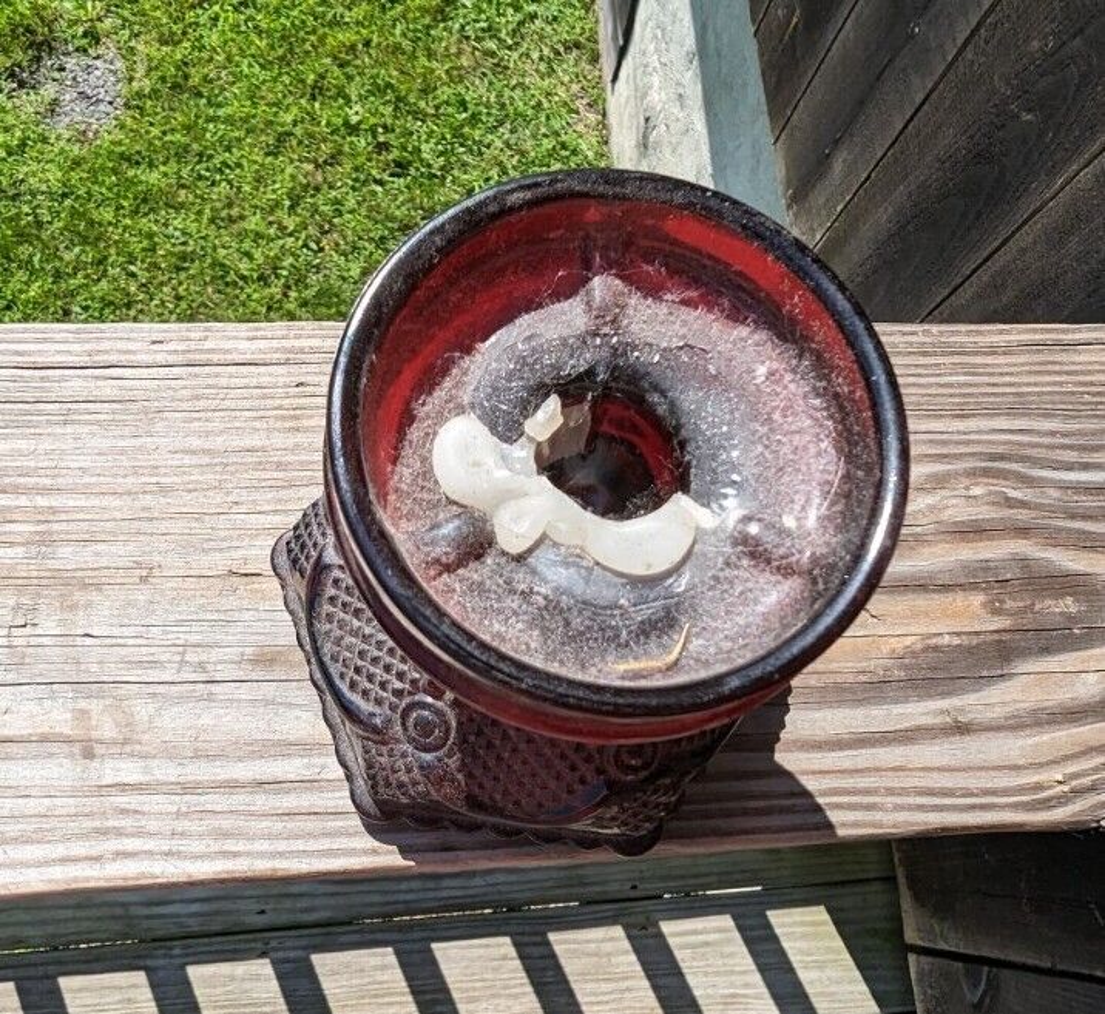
How far is the glass base near (456, 738) to the spot at (270, 681), in cm?
About 5.4 cm
Is the glass base farther from the camera than the spot at (954, 361), or is it the other way around?
The spot at (954, 361)
Please tell me whether the spot at (270, 681) or the white wax residue is farther from the camera.
The spot at (270, 681)
Which sits in front relative to the camera, the spot at (488, 514) or the spot at (54, 442)?
The spot at (488, 514)
For the log: distance between the white wax residue near (550, 507) and the spot at (488, 514), in cm?
About 0.9 cm
